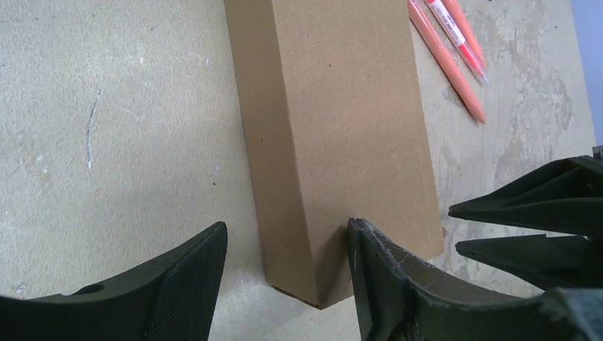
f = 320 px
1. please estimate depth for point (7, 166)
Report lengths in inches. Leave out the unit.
5
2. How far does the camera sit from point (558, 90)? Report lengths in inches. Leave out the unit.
17
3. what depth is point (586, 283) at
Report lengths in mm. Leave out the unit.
157
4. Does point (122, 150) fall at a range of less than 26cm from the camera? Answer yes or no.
yes
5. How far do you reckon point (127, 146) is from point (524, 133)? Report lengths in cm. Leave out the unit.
40
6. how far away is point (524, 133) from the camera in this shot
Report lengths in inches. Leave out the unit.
14
